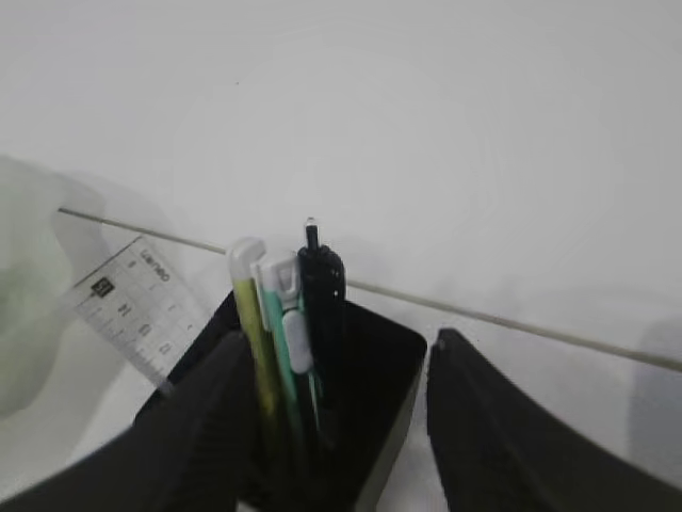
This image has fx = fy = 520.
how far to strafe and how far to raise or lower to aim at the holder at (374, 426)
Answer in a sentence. The in-plane displacement between the gripper axis and the holder at (374, 426) amounts to 1.3 cm right and 6.4 cm down.
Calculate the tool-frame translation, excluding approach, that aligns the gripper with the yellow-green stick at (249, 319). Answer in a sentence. To center the yellow-green stick at (249, 319) on the tool axis, the gripper moves 3.1 cm left and 3.4 cm down.
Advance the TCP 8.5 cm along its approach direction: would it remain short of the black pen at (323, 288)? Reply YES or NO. NO
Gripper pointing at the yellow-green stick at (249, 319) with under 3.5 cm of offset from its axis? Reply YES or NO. NO
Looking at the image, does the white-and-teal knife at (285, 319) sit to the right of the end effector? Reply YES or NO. NO
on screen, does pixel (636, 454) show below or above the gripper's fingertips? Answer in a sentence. Pixel (636, 454) appears below the gripper's fingertips in the photo.
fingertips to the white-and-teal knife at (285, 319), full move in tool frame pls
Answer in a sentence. Using the gripper's own axes, the move from the fingertips to the white-and-teal knife at (285, 319) is 1.8 cm left, 3.1 cm down and 5.8 cm forward.
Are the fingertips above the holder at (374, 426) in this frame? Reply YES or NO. YES.
